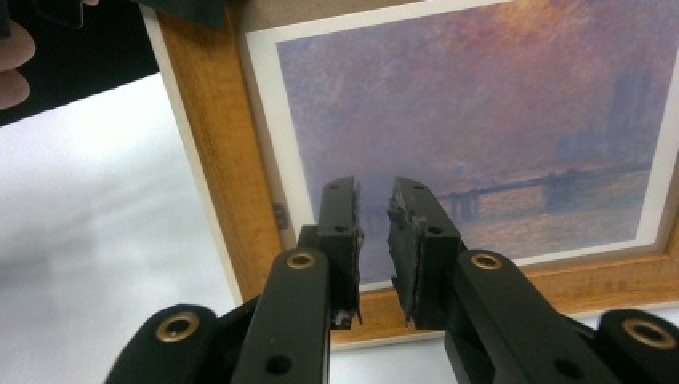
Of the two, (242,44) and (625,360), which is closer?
(625,360)

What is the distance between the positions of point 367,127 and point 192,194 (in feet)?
0.62

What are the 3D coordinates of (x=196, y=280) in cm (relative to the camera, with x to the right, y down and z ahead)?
(-9.5, 5.9, 23.1)

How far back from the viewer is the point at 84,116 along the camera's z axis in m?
0.39

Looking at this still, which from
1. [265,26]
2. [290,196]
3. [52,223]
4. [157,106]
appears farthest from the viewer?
[157,106]

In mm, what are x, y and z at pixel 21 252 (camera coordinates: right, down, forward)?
(-243, 45, 265)

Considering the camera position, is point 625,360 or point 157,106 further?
point 157,106

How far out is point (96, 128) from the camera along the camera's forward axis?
0.37 meters

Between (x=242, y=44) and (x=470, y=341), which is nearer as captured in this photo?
(x=470, y=341)

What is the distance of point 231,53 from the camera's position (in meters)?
0.14

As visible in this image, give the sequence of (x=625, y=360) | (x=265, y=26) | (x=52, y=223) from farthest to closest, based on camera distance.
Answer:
(x=52, y=223)
(x=265, y=26)
(x=625, y=360)

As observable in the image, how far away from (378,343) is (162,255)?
6.45 inches

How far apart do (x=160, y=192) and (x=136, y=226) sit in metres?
0.04

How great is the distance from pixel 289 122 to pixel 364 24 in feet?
0.17

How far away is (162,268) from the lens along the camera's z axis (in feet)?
0.79

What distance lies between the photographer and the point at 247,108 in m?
0.15

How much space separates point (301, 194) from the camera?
169mm

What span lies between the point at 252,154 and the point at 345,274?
9.7 cm

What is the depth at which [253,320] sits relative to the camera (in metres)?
0.06

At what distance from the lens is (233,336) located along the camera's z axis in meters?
0.06

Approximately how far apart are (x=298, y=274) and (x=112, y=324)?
21.2cm

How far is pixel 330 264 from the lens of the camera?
77 mm

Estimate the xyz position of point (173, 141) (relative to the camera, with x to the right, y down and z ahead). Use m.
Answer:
(-0.162, -0.051, 0.341)
